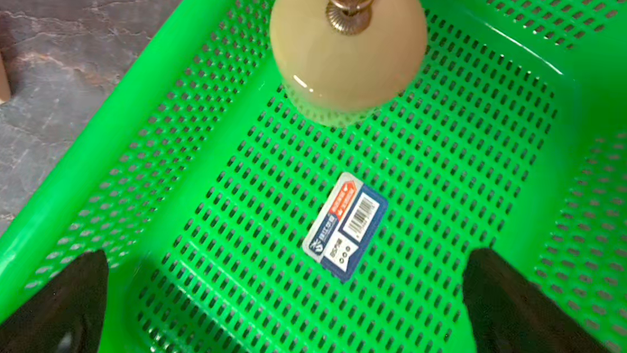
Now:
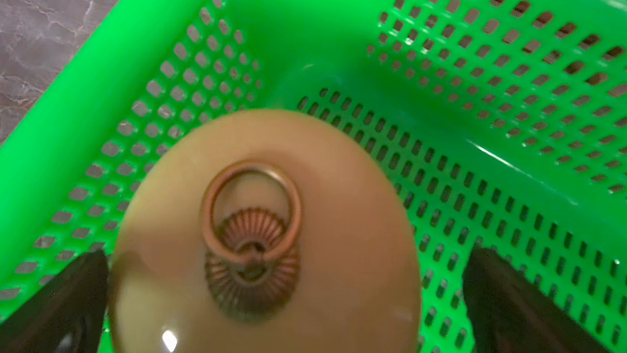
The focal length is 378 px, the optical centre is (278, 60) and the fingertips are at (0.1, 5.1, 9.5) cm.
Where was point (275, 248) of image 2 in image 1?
[360, 5]
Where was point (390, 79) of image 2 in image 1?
out of view
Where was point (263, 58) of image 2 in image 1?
out of view
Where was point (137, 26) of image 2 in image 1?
out of view
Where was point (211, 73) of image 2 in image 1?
out of view
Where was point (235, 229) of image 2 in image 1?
out of view
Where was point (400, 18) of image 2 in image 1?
out of view
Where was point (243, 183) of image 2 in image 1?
out of view
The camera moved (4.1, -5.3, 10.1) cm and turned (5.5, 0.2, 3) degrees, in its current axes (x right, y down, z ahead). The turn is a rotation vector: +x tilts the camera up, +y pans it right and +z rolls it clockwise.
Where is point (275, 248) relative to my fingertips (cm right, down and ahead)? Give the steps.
Match in image 1: (360, 5)
Lens distortion: small, but non-square pixels can throw off triangulation
Depth: about 8.6 cm
Right of the camera: about -0.1 cm
Down from the camera: about 4.0 cm
Offset = (right, down, depth) - fingertips = (-0.1, 4.0, 8.6) - (0.1, 5.1, 9.5) = (-0.2, -1.1, -0.9) cm
Between the fingers? maybe
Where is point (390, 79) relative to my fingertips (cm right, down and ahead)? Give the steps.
Match in image 1: out of view, so can't triangulate
Depth: about 19.2 cm
Right of the camera = (x - centre x) * depth / focal length = (390 - 278) * 19.2 / 378 = 5.7 cm
Down from the camera = (y - centre y) * depth / focal length = (79 - 60) * 19.2 / 378 = 1.0 cm
Offset = (right, down, depth) - fingertips = (5.7, 1.0, 19.2) - (0.1, 5.1, 9.5) = (5.6, -4.1, 9.7) cm
Between the fingers? no
